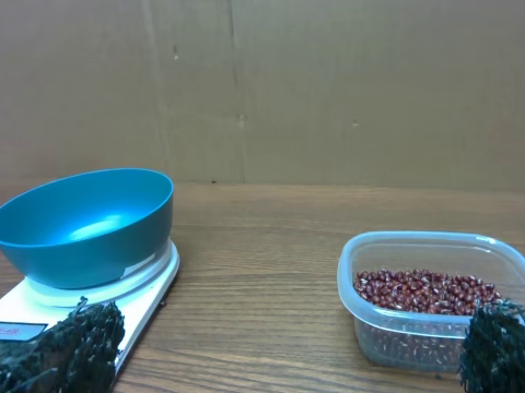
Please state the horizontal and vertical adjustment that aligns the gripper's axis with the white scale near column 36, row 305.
The alignment correction needed for the white scale near column 36, row 305 in the end effector's frame is 9.8 in to the left and 6.4 in down.
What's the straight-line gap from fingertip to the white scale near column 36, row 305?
The Euclidean distance from the gripper fingertips to the white scale near column 36, row 305 is 13.9 in.
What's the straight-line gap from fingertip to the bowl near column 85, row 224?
The Euclidean distance from the gripper fingertips to the bowl near column 85, row 224 is 16.3 in.
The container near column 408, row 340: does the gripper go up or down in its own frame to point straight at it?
To aim directly at the container near column 408, row 340, the end effector must shift, in its own frame, down.
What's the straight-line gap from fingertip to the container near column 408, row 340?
The Euclidean distance from the gripper fingertips to the container near column 408, row 340 is 7.5 in.
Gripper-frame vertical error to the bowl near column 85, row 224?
The gripper's vertical error to the bowl near column 85, row 224, expressed in its own frame, is 5.4 in down.
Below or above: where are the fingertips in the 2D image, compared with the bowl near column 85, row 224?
The fingertips appear below the bowl near column 85, row 224 in the 2D image.
